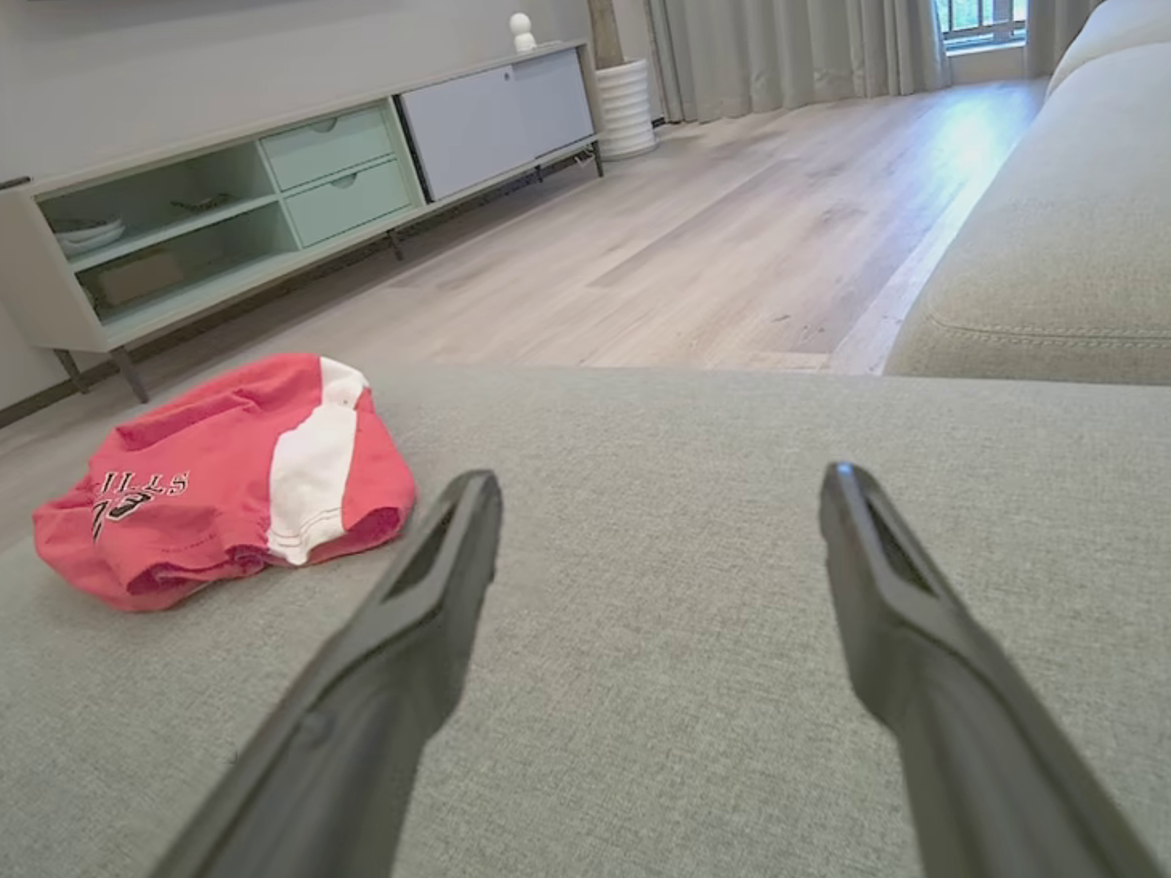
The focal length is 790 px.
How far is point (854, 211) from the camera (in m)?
2.01
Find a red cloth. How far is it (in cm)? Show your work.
Location: (252, 475)
Edges: (36, 535), (387, 433)
Apparent size = sqrt((387 - 36)**2 + (535 - 433)**2) = 366 px
Real size ~ 16.9 cm
Distance from the camera = focal length * real size / apparent size = 790 * 16.9 / 366 = 36.5 cm
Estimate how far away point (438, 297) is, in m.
2.09
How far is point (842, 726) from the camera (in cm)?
21.1
